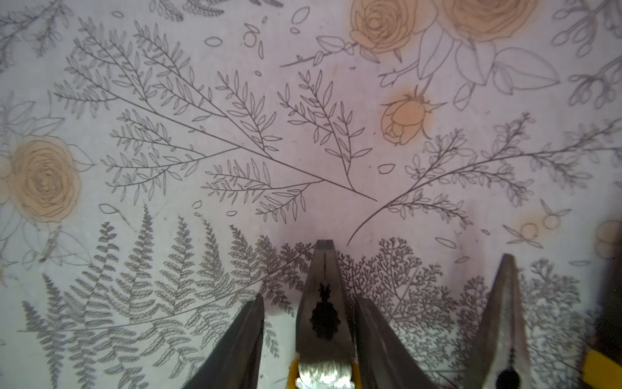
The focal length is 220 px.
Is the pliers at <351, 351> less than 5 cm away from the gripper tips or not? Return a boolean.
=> true
